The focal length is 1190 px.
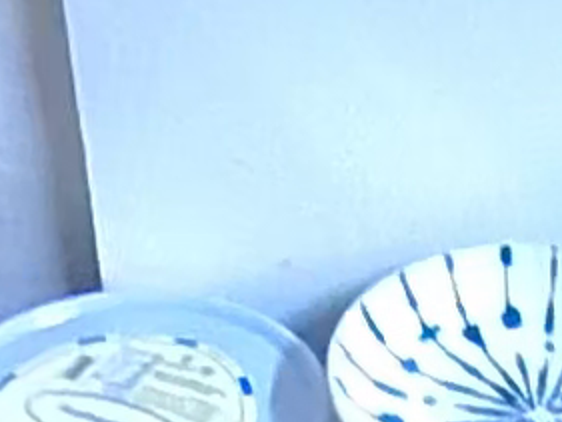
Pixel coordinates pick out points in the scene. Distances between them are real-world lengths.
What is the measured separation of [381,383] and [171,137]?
18.3cm

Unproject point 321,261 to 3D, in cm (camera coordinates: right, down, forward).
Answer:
(2.5, 3.0, 73.2)

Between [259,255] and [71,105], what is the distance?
0.446 ft

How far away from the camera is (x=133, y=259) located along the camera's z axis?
732 mm

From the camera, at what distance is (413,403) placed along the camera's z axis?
647 millimetres

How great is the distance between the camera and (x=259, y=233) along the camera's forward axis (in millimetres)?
727

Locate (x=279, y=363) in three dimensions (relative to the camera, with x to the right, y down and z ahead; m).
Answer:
(0.000, 0.086, 0.684)

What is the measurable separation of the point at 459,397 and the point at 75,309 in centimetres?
23.0

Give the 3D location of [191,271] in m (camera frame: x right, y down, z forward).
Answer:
(-0.051, 0.036, 0.732)

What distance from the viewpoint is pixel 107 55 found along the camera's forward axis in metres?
0.676

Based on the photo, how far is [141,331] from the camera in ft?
2.343

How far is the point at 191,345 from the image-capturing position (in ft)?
2.303

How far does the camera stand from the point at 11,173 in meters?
0.770

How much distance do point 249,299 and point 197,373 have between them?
64mm

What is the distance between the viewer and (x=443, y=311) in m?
0.697

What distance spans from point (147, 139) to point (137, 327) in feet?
0.356

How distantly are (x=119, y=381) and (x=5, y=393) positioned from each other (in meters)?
0.057

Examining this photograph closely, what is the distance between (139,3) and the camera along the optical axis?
0.671 m
